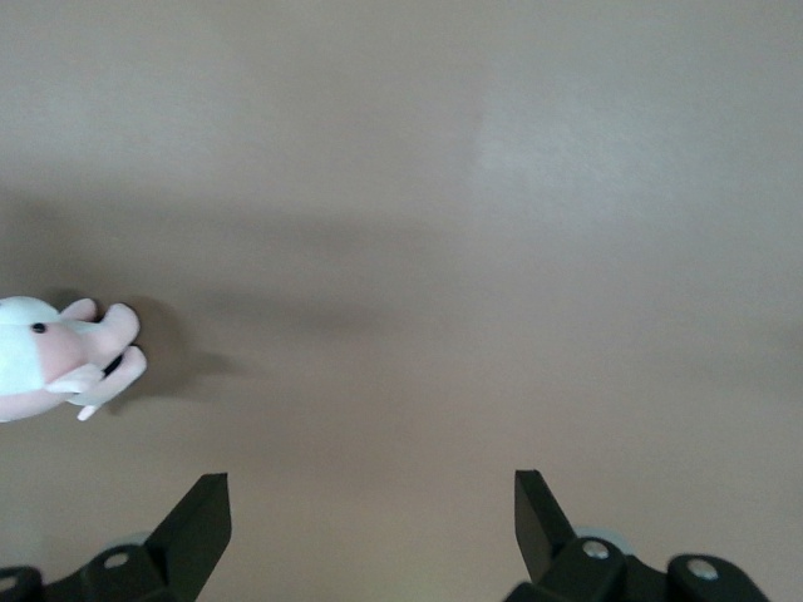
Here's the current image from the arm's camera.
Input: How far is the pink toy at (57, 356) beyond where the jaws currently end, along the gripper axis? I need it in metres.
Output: about 0.282 m
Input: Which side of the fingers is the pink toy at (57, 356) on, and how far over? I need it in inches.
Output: 12.1 in left
